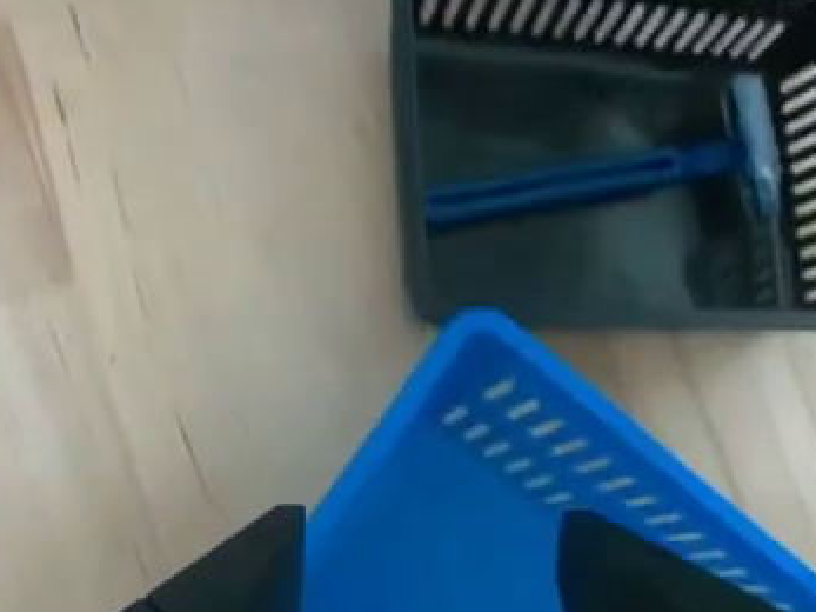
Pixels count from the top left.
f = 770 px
Query: Do we move right or left to line up with the black basket located at x=556, y=69?
Result: Right
Query: Do we move right or left to line up with the blue basket located at x=499, y=448?
Result: Right
Query: How far does the TCP still need to travel forward to reach the level of the black basket located at x=556, y=69? A rough figure will do.
Result: About 158 mm
Query: Tell me how much farther the gripper must advance to line up with the blue basket located at x=499, y=448. A rough figure will do.
Result: About 84 mm
Query: Self-check: in my camera frame, up or down to aim at the black basket located at x=556, y=69?
Result: Up
